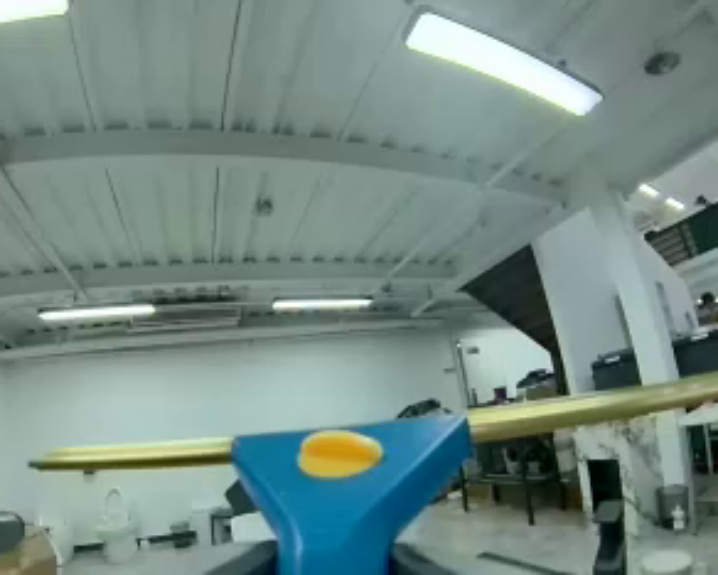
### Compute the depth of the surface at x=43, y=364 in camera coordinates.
147.4 in

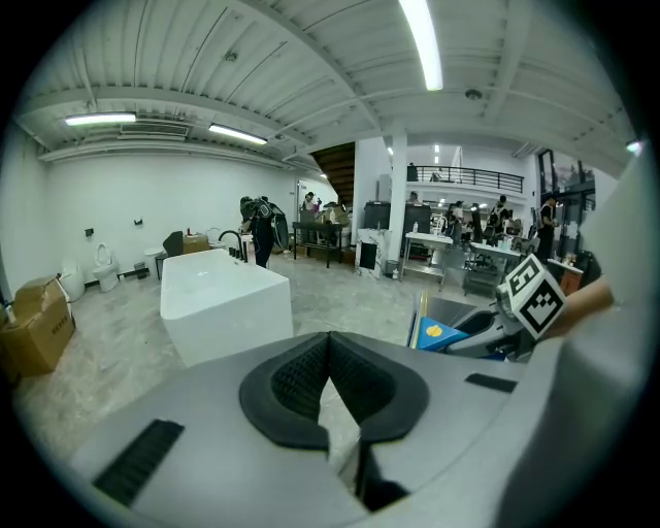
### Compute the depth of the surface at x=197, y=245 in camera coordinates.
99.0 in

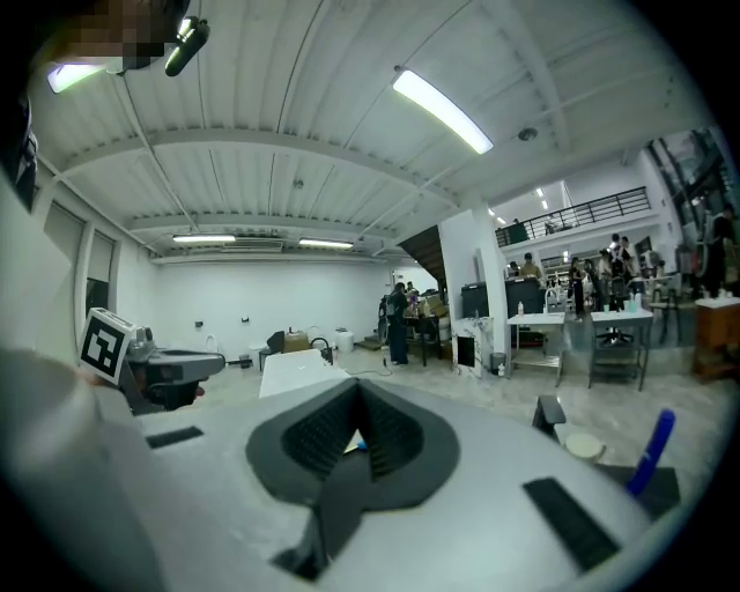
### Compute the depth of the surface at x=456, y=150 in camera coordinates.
63.1 in

